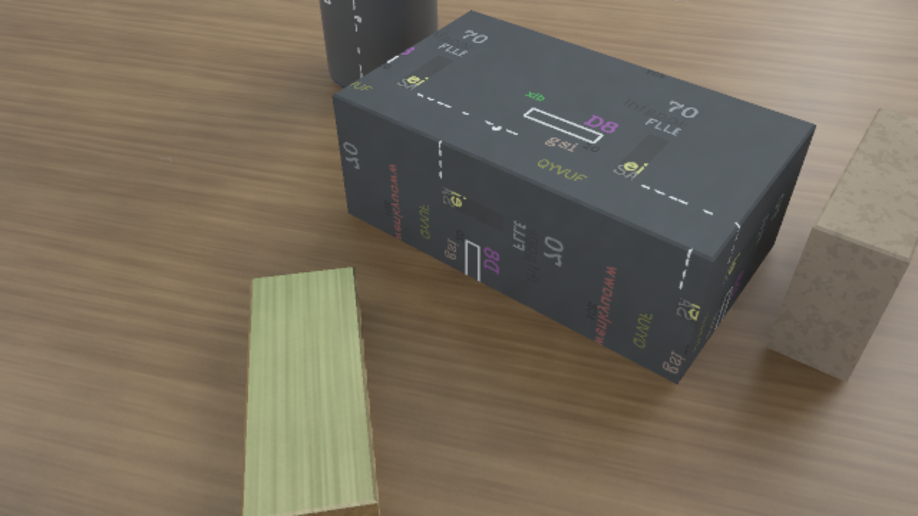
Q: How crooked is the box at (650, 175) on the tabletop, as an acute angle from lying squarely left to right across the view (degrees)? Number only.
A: 37
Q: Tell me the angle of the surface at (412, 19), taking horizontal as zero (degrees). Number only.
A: 90
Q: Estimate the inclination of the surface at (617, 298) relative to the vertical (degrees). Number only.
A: 0
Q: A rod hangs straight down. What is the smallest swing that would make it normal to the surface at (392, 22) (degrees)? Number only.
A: 90
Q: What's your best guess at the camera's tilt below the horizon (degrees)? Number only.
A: 43
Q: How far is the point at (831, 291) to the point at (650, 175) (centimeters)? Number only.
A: 6
